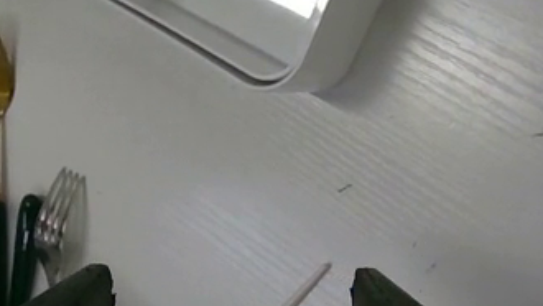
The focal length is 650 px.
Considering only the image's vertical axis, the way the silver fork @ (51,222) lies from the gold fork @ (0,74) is down.
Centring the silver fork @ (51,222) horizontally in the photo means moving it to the right.
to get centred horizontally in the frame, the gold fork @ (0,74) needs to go right.
